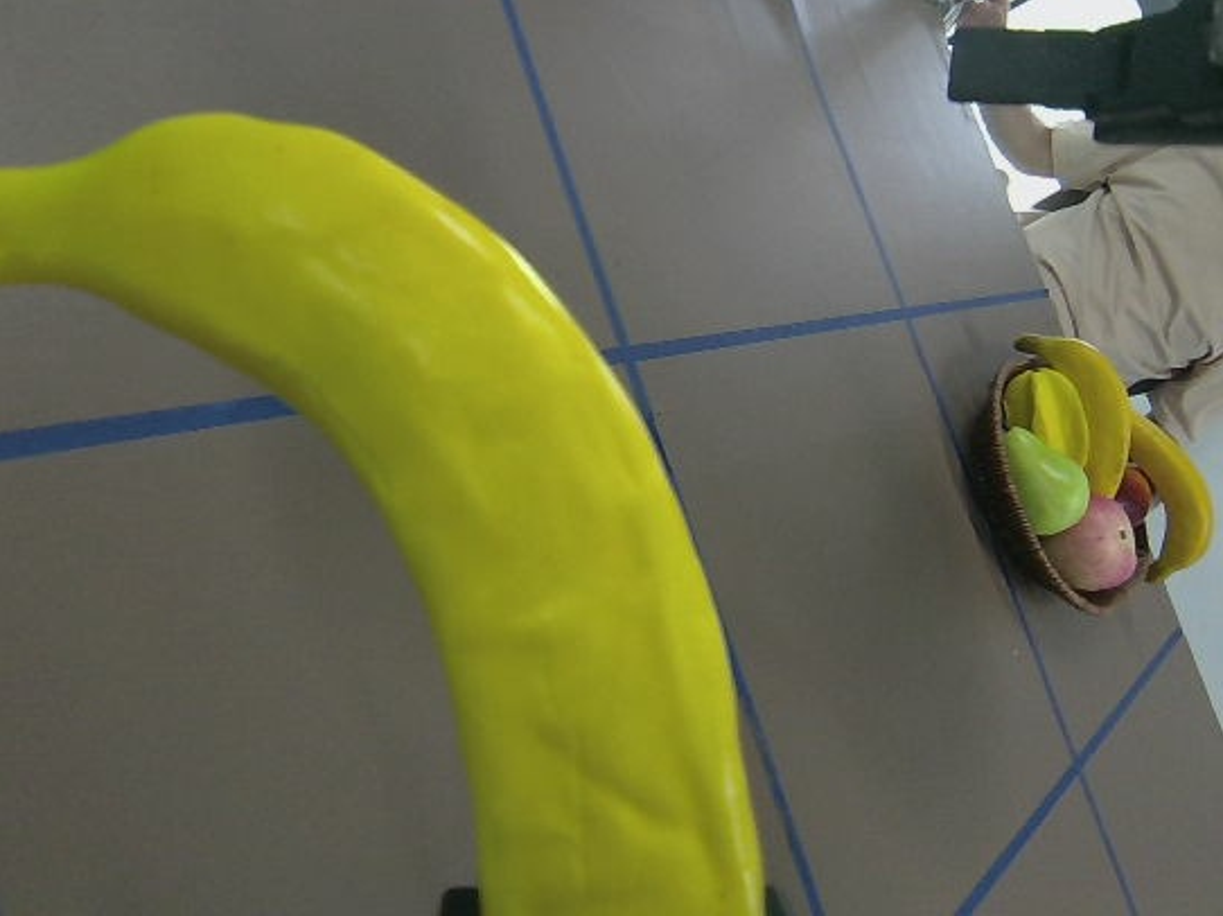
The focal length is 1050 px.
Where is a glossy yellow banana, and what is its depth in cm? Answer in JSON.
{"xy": [1072, 357], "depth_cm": 93.5}
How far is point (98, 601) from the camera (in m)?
0.36
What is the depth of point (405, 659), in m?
0.45
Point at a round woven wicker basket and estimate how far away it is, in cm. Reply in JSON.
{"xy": [1018, 542], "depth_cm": 87.5}
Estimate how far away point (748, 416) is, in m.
0.69
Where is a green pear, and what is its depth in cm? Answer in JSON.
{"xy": [1052, 488], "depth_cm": 85.2}
